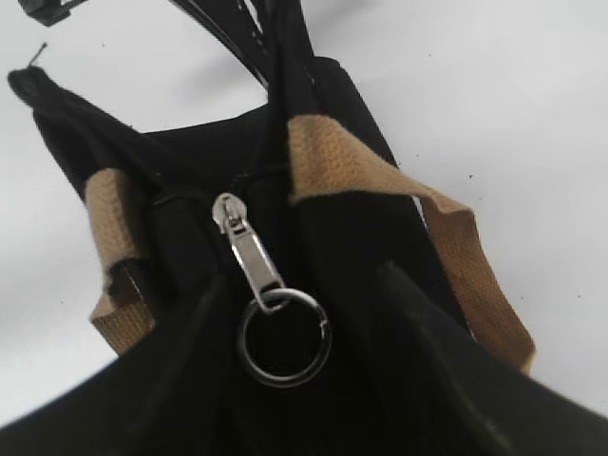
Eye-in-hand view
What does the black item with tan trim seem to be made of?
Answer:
Fabric
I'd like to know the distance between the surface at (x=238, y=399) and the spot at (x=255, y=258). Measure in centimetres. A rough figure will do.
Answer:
Taking depth into account, the surface at (x=238, y=399) and the spot at (x=255, y=258) are 3 cm apart.
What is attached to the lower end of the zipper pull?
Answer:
A round ring
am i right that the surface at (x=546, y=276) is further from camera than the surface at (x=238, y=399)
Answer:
yes
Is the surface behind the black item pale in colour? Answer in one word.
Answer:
Yes
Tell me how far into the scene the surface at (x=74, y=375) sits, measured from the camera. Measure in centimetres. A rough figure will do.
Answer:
Seen from the camera, the surface at (x=74, y=375) lies at a depth of 32 cm.
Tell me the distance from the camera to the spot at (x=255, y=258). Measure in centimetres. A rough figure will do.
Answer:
The camera depth at the spot at (x=255, y=258) is 12 cm.
